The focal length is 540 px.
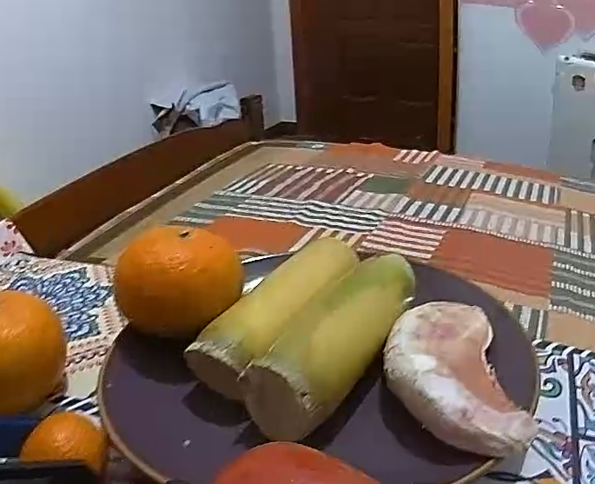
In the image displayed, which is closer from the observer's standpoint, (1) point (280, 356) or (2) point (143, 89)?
(1) point (280, 356)

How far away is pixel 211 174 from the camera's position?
122.4cm

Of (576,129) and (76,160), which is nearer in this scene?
(576,129)

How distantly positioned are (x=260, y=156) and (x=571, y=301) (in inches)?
33.84

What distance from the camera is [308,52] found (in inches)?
109.89

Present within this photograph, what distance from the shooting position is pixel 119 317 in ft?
1.056

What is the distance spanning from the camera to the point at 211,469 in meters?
0.181

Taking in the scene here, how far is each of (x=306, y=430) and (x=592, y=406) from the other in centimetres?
14.4

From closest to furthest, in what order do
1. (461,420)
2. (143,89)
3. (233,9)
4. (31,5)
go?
1. (461,420)
2. (31,5)
3. (143,89)
4. (233,9)

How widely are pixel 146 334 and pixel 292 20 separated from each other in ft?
9.152

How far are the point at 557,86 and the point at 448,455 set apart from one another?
5.403ft

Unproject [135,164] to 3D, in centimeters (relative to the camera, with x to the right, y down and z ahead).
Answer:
(-31.9, -16.4, 104.4)

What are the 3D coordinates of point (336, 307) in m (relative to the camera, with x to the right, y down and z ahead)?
(0.016, 0.027, 0.223)

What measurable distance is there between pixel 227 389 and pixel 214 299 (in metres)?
0.043

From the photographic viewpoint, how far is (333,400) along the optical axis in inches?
7.65

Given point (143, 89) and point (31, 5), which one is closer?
point (31, 5)

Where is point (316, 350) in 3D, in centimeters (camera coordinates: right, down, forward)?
(0.7, 4.0, 19.7)

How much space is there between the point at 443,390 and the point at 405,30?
8.633ft

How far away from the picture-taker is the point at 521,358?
219 mm

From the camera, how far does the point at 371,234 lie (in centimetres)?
86.5

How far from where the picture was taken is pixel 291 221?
36.74 inches

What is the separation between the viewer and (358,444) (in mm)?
198

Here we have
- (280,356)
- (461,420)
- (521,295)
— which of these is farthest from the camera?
(521,295)
